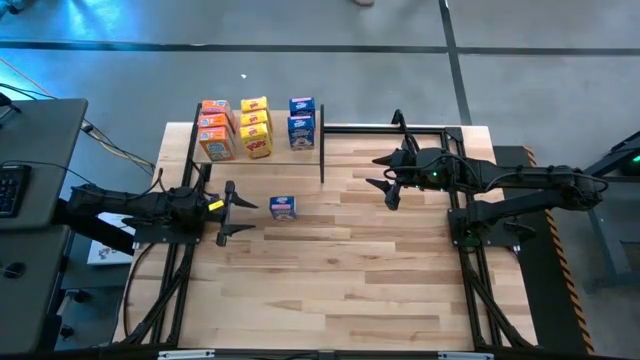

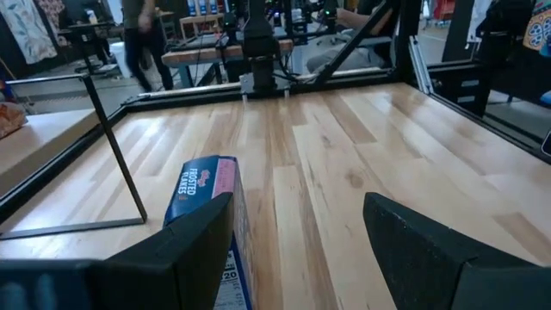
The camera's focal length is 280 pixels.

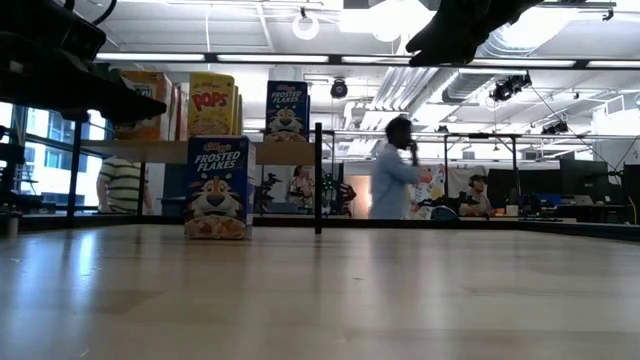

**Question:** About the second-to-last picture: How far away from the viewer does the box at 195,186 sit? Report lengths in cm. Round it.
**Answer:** 17 cm

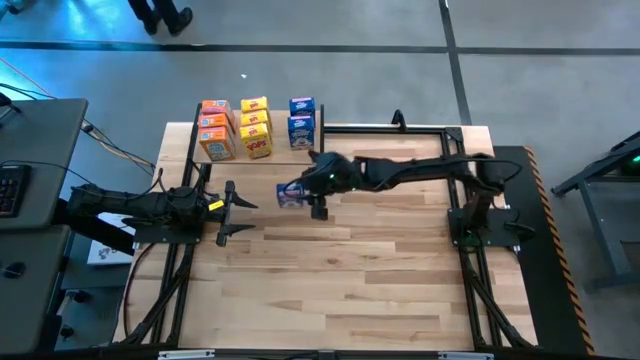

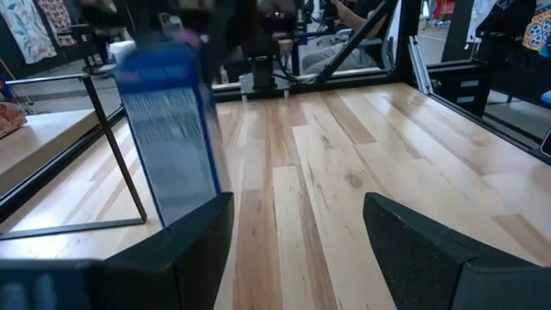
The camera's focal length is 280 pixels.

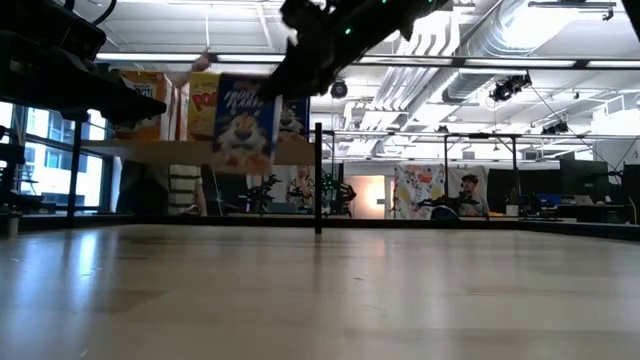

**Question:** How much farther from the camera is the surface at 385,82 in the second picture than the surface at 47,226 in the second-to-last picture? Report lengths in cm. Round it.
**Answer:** 38 cm

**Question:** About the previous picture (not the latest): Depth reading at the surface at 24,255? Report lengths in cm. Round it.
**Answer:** 31 cm

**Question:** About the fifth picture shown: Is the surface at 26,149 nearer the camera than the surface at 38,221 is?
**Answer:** No

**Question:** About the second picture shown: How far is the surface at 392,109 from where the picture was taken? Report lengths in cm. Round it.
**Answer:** 57 cm

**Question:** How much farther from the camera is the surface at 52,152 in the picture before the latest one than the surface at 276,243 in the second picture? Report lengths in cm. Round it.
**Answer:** 21 cm

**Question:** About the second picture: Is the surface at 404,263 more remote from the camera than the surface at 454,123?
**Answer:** No

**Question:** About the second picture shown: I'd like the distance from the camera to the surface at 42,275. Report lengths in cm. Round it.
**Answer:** 4 cm

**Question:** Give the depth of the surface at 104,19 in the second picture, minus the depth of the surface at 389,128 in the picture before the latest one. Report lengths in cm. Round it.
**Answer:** 347 cm

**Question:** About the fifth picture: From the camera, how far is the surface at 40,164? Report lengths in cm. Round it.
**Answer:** 48 cm

